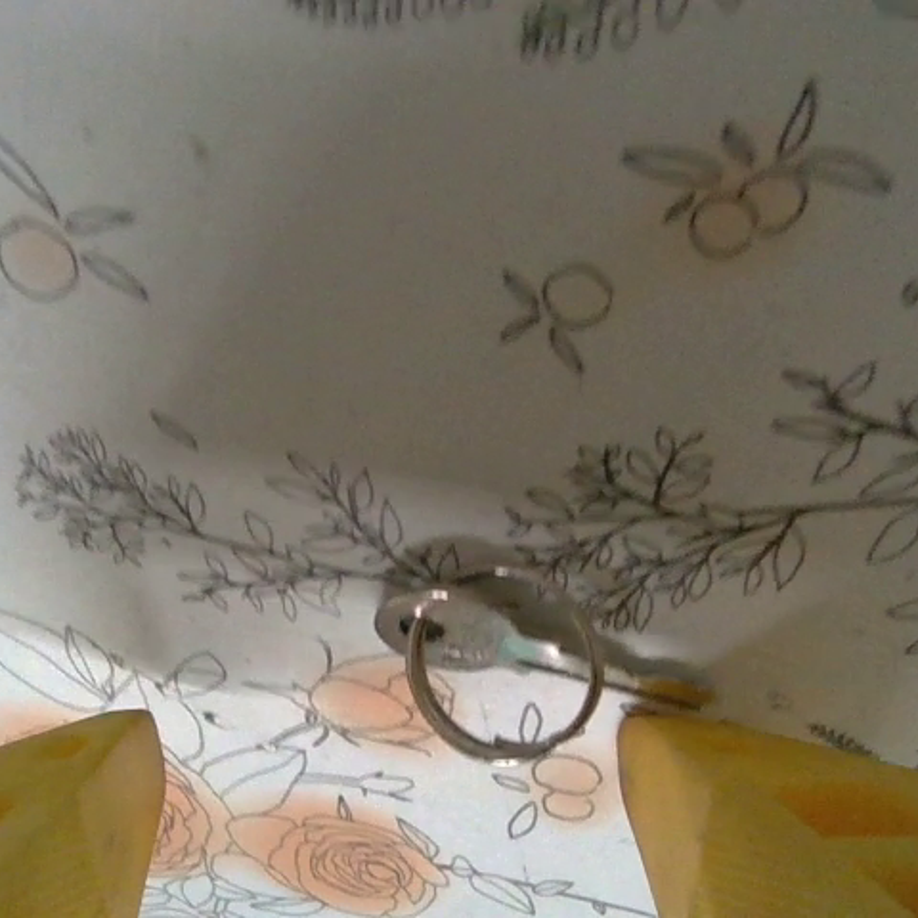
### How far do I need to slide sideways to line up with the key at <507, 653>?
About 13 millimetres to the right.

